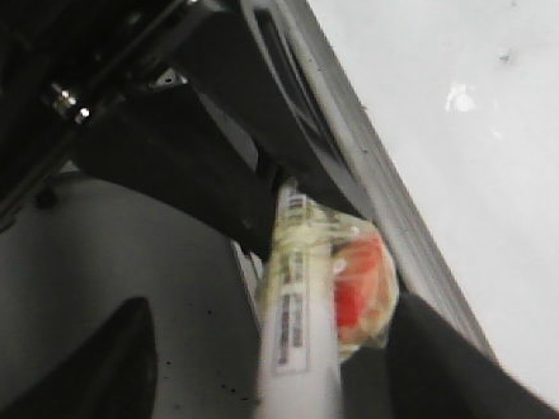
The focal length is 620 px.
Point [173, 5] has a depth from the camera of 0.138m.
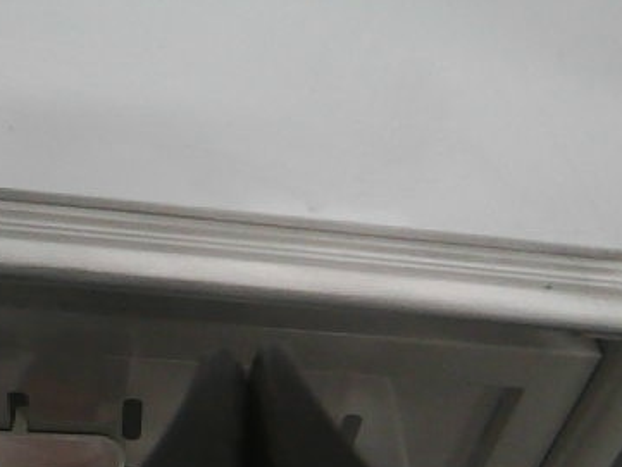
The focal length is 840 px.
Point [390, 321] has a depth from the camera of 0.205m.
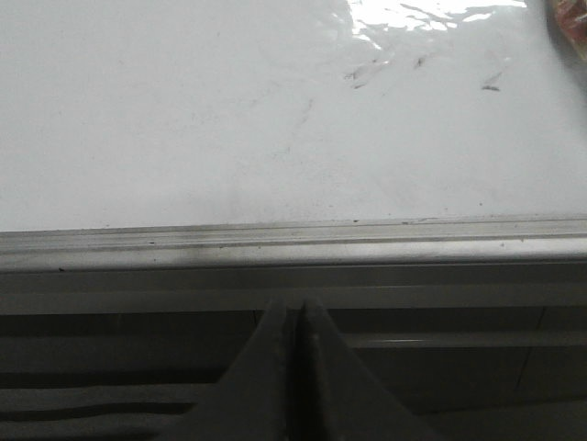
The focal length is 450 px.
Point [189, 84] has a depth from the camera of 0.229m.
